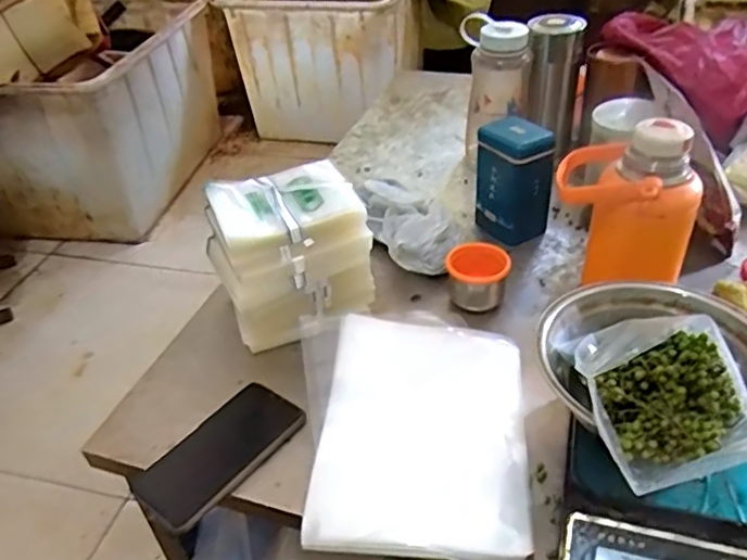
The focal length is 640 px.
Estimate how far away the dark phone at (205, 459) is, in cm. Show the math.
Edge pixels: (149, 511), (279, 395)
Actual size across the line of sight ≈ 16.1 cm
Size in pixels = √((279 − 149)² + (511 − 395)²) = 174 px
Distance = focal length × actual size / size in pixels = 640 × 16.1 / 174 = 59.2 cm
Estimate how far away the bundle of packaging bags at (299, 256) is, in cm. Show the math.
Edge pixels: (252, 178), (294, 341)
Actual size across the line of sight ≈ 18.5 cm
Size in pixels = √((294 − 252)² + (341 − 178)²) = 168 px
Distance = focal length × actual size / size in pixels = 640 × 18.5 / 168 = 70.5 cm
